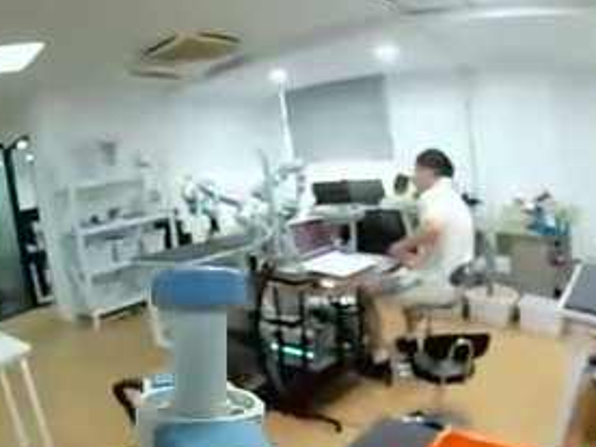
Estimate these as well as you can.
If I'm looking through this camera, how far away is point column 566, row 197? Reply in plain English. Point column 566, row 197 is at a depth of 441.6 centimetres.
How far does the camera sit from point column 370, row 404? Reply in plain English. The camera is separated from point column 370, row 404 by 235.4 centimetres.
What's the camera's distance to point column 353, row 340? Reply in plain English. Seen from the camera, point column 353, row 340 lies at a depth of 284.9 centimetres.
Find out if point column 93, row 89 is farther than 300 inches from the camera no
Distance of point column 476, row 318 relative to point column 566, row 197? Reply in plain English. A straight line from point column 566, row 197 to point column 476, row 318 would be 203.3 centimetres long.
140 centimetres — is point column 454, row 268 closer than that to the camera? no
